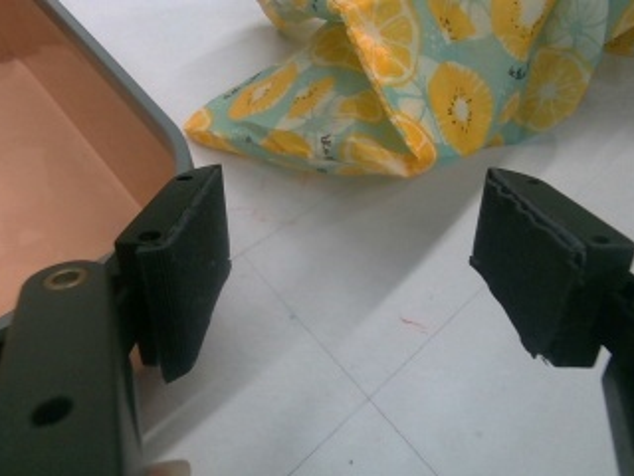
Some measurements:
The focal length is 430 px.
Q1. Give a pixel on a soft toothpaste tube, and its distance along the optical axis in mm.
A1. Not found.

Q2. How far apart, point to point, are the cloth seen at (421, 90) and the spot at (557, 264) (mm)?
A2. 144

